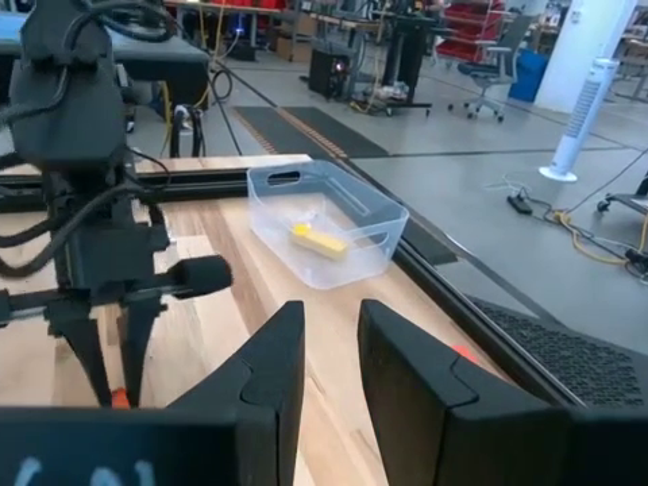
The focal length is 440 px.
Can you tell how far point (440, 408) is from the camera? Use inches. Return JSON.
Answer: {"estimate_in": 2.6}
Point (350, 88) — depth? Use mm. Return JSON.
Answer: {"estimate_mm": 5514}
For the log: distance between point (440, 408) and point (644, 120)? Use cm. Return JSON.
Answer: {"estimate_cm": 711.2}
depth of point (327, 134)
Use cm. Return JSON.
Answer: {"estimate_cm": 446.9}
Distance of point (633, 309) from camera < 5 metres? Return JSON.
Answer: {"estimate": true}
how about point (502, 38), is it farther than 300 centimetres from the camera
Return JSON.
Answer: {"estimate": true}
